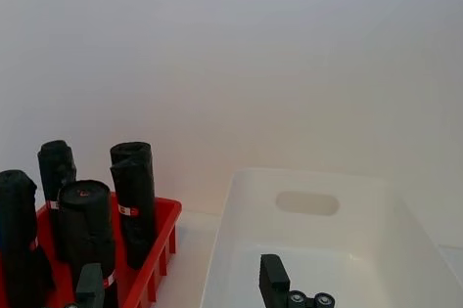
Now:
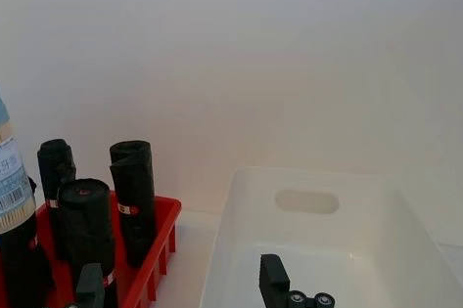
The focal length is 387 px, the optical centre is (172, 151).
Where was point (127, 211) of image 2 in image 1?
[128, 212]
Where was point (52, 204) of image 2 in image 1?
[52, 206]
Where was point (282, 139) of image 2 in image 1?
[282, 140]
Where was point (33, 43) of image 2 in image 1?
[34, 45]
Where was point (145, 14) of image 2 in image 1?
[145, 15]
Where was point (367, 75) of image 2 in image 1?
[367, 77]
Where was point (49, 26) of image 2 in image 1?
[49, 28]
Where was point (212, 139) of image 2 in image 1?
[212, 140]
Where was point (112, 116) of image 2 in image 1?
[112, 118]
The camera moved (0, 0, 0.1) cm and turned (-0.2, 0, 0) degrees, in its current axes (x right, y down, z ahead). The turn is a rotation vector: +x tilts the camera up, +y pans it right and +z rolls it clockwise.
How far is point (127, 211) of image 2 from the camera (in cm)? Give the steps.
Match in image 1: (128, 212)
Lens distortion: small
With the camera's turn undone = (128, 212) rotated by (0.2, 0, 0) degrees = (128, 211)
Disparity in x = 128 - 127 = 1 px, too small to triangulate
Depth ~ 45.5 cm
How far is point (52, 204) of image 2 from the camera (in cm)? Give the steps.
Match in image 1: (52, 206)
Lens distortion: small
With the camera's turn undone = (52, 206) rotated by (0.2, 0, 0) degrees = (52, 205)
Disparity in y = 205 - 204 = 1 px, too small to triangulate
Depth ~ 47.5 cm
